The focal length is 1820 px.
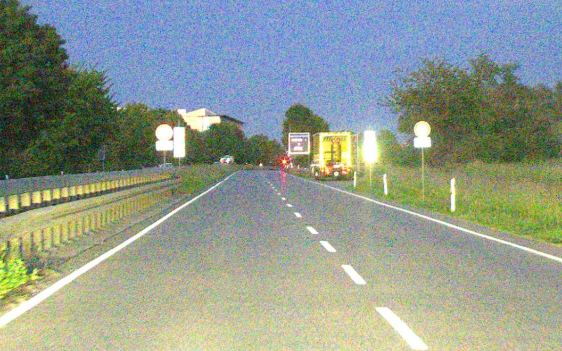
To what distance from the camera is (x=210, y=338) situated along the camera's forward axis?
1476 cm

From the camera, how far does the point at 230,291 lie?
20.0m

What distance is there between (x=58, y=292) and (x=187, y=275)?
10.9 ft

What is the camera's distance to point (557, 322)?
16.9 meters

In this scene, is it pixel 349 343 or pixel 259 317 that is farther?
pixel 259 317

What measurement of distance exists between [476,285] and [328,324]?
589 cm

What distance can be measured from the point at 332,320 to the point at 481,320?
1432 millimetres

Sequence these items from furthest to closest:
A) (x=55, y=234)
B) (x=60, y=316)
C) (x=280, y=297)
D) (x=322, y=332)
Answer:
1. (x=55, y=234)
2. (x=280, y=297)
3. (x=60, y=316)
4. (x=322, y=332)

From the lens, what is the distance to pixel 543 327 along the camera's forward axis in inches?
637

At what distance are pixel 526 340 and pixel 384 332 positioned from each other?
1216 millimetres

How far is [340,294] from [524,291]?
234 centimetres

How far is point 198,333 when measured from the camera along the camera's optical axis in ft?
50.0

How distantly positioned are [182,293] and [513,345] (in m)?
5.89

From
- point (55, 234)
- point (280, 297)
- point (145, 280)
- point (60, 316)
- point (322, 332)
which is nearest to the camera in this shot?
point (322, 332)

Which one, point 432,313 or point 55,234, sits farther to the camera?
point 55,234

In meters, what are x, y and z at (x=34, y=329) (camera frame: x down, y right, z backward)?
(1.29, -2.08, -15.38)

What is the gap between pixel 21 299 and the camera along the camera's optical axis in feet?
59.6

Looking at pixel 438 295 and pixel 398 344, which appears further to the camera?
pixel 438 295

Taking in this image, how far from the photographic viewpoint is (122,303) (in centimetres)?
1816

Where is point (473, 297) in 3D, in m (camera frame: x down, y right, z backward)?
(1.31, 2.09, -19.72)

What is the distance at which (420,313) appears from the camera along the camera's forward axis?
57.8ft

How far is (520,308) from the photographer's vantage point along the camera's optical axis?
59.9ft

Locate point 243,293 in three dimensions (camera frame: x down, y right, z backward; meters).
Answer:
(1.27, -0.41, -19.80)
